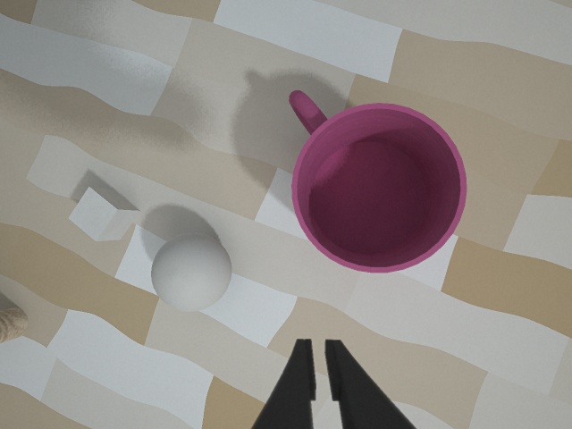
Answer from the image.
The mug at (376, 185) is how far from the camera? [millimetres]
Approx. 263 millimetres.

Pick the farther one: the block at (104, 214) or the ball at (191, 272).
The block.

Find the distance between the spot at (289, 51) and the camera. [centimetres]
Approx. 28.1 centimetres.

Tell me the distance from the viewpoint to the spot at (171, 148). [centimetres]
Approx. 29.6 centimetres.

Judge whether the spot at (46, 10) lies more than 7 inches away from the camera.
Yes.

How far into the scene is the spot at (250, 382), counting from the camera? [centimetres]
Approx. 28.0 centimetres.

